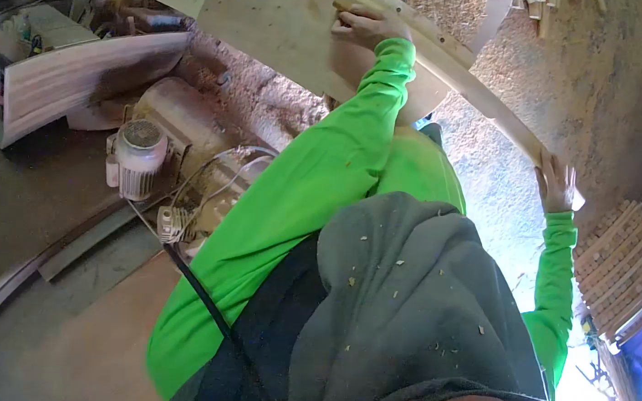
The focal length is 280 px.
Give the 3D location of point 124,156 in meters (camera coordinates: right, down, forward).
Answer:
(-0.644, -0.123, 0.733)

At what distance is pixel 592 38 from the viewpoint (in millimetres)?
690

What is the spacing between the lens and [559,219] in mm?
403

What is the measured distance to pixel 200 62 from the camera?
136.9 cm

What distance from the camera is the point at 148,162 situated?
0.77 meters

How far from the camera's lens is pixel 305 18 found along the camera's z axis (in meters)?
0.44

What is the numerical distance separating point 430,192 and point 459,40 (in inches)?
10.97

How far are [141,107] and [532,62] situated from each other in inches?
68.62

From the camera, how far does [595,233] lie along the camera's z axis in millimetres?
1191

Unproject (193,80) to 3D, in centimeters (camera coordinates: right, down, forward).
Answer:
(-78.2, -68.4, 142.9)

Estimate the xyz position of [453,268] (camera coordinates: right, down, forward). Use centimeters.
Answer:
(10.2, 5.5, 19.7)

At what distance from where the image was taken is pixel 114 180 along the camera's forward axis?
2.606ft

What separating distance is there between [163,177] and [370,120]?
0.87m

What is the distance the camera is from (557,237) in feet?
1.27

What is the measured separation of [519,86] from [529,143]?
35.64 inches

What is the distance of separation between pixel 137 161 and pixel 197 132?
0.28 m

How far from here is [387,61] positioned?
35.7 cm
